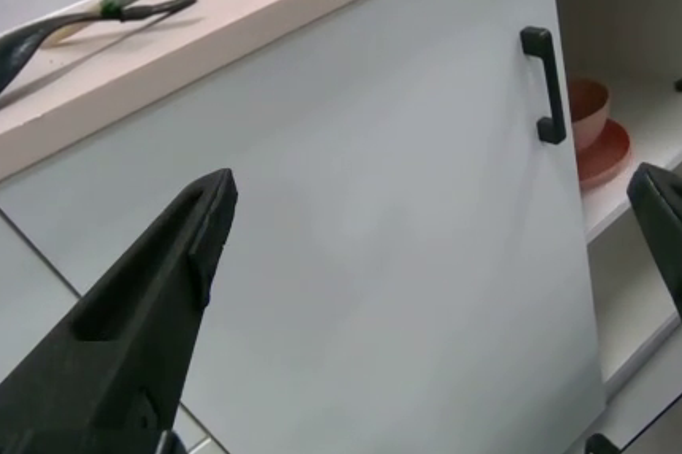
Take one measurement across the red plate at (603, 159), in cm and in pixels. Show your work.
Real size ~ 5.1 cm
Opposite edges: (590, 147), (618, 173)
Size in pixels = sqrt((618 - 590)**2 + (173 - 147)**2) = 38 px
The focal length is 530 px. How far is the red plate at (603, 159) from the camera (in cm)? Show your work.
Distance from the camera = focal length * real size / size in pixels = 530 * 5.1 / 38 = 71.1 cm
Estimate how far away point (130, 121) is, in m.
0.267
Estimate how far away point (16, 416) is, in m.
0.067
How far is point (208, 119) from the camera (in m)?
0.290
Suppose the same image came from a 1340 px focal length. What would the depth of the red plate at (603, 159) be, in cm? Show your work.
Distance from the camera = focal length * real size / size in pixels = 1340 * 5.1 / 38 = 179.8 cm
